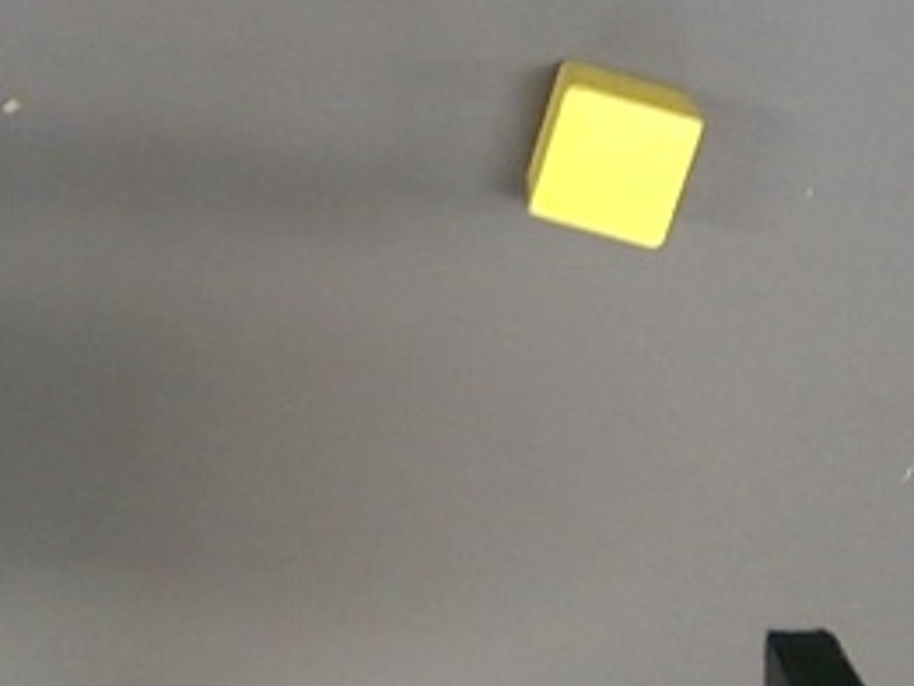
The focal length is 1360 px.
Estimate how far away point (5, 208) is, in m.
0.54
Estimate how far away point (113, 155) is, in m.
0.53
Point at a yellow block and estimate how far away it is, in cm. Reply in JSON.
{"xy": [614, 145], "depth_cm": 47.4}
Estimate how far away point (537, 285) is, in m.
0.54
